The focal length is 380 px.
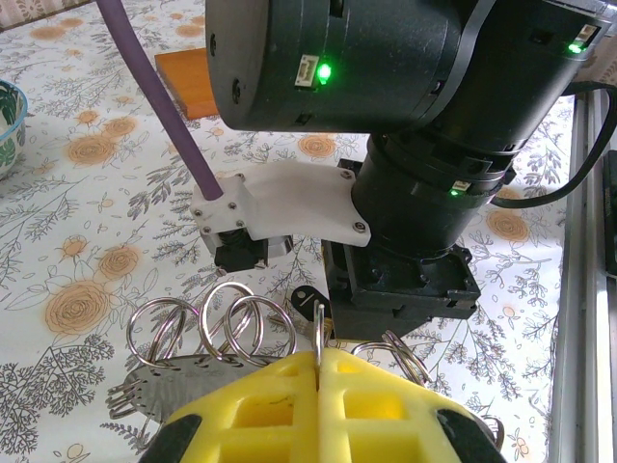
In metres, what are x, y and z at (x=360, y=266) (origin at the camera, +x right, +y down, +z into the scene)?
(0.020, 0.015, 0.160)

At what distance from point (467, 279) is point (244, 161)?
0.841 feet

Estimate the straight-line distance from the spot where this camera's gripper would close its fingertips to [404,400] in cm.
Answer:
3.0

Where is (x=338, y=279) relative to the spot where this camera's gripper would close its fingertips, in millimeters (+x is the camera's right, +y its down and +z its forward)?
(11, -12, 86)

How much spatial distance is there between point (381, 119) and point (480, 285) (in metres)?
0.23

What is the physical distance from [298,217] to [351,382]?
0.317 feet

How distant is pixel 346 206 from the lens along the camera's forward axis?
0.17m

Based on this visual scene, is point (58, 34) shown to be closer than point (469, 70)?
No

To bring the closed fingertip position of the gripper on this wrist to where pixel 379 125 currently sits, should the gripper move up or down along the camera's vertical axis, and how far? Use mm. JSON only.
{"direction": "up", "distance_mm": 67}

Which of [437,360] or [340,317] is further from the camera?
[437,360]

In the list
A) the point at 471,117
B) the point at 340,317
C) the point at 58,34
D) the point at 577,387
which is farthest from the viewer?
the point at 58,34

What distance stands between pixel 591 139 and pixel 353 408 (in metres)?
0.54

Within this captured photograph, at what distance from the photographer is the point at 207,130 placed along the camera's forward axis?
39.4 centimetres

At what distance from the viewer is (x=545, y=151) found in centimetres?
43.5

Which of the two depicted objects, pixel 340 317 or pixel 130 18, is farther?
pixel 130 18

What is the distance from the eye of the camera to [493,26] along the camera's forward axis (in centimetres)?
11.3

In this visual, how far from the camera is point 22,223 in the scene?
29.3 cm

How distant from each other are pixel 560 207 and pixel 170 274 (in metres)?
0.37

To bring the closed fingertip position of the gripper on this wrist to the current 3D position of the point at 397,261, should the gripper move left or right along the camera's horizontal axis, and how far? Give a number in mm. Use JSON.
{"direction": "right", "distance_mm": 36}

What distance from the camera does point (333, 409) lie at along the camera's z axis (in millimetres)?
65

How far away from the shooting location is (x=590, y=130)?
1.579ft

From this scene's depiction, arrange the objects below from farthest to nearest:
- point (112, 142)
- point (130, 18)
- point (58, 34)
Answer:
point (130, 18) → point (58, 34) → point (112, 142)

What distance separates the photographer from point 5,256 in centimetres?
27.3

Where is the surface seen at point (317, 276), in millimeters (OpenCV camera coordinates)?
(5, 34, 291)

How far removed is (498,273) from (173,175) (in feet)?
0.98

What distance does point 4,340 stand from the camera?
0.23 meters

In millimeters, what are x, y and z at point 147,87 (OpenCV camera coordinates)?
(-51, -45, 116)
